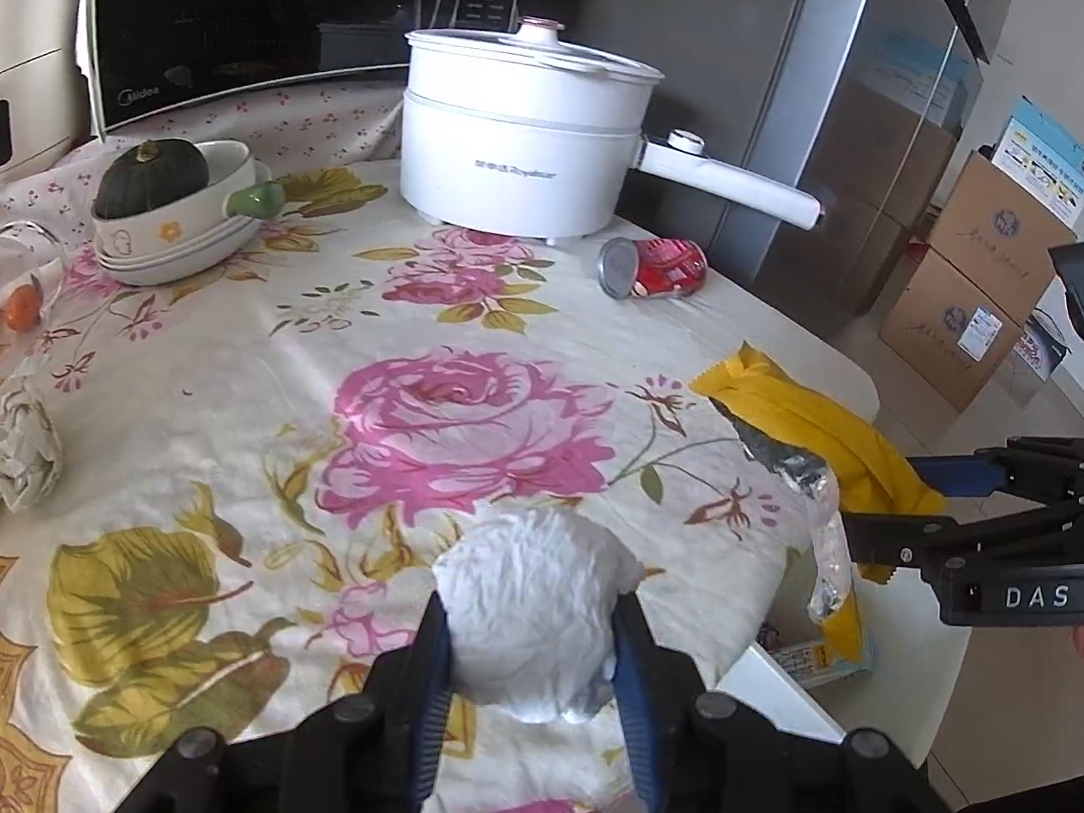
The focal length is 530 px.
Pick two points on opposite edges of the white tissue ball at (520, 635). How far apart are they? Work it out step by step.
Actual span: about 4.8 cm
Edges: (501, 708), (554, 508)
Apparent span = sqrt((554 - 501)^2 + (708 - 508)^2) = 207 px
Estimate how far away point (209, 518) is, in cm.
22.8
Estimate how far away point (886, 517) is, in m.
0.153
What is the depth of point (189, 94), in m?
0.308
